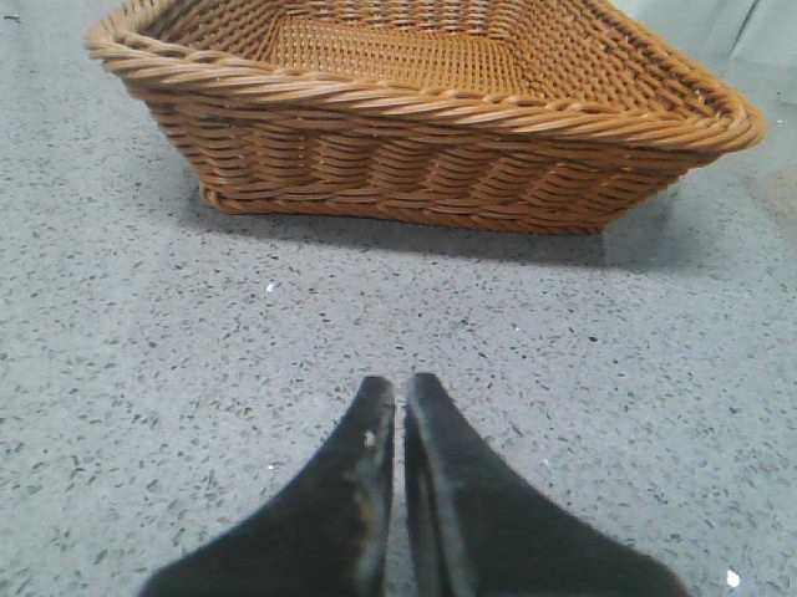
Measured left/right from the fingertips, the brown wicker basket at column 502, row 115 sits 3.4 cm to the right.
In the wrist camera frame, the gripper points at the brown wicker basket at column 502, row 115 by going up.
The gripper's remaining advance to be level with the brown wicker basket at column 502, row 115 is 10.3 cm.
